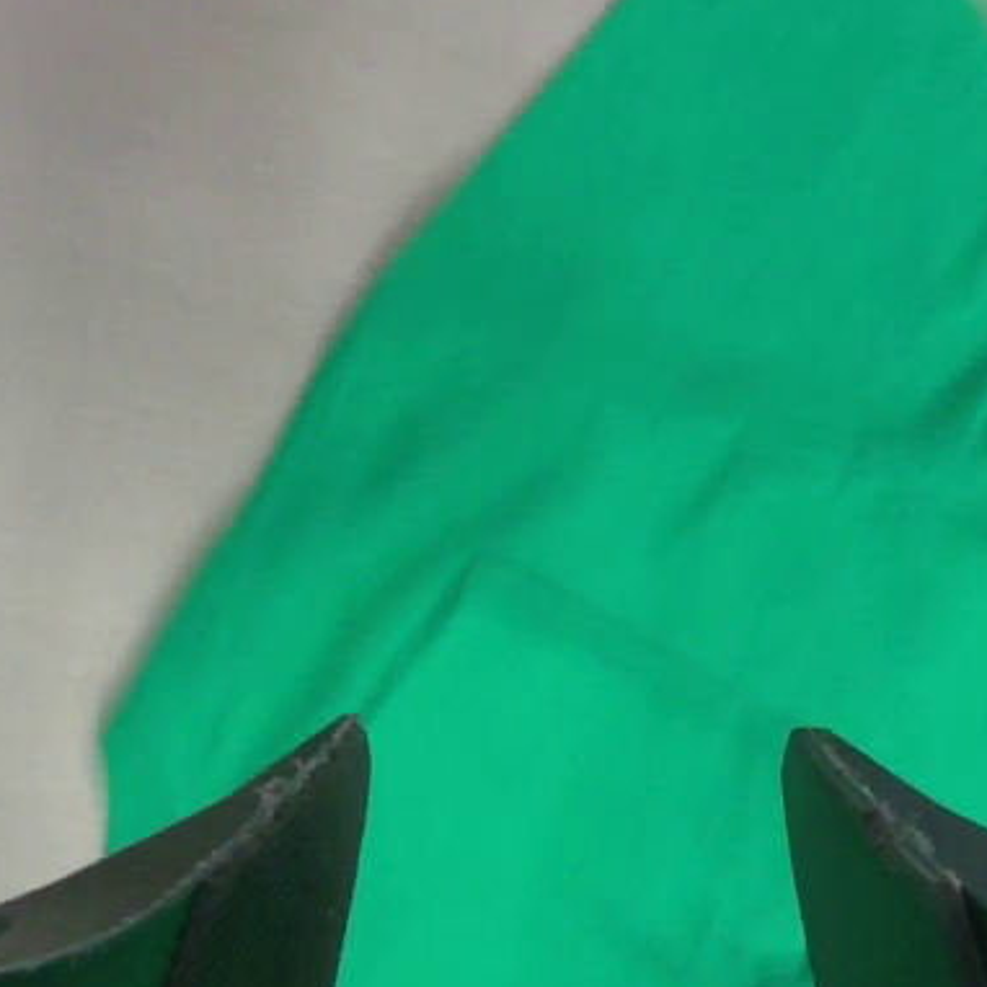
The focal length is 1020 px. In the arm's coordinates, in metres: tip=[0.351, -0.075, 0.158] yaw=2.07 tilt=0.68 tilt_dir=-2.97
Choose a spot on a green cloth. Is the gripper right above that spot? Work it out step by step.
Green cloth: at (670, 468)
Where the gripper would land: (459, 563)
Error right in the picture ≈ 0.060 m
Error up in the picture ≈ 0.025 m
Picture right, in the arm's axes = (cos(yaw), sin(yaw)) = (cos(2.07), sin(2.07)) = (-0.479, 0.878)
Picture up, in the arm's axes = (-sin(yaw), cos(yaw)) = (-0.878, -0.479)
Move = error right × picture right + error up × picture up = 0.060 × (-0.479, 0.878) + 0.025 × (-0.878, -0.479) = (-0.051, 0.041) m
New position = tip + move = (0.351, -0.075) + (-0.051, 0.041) = (0.300, -0.034) m
Length of the move = √((-0.051)² + 0.041²) = 0.065 m
Lined up (within 0.02 m)? 0.065 ≥ 0.02, so no
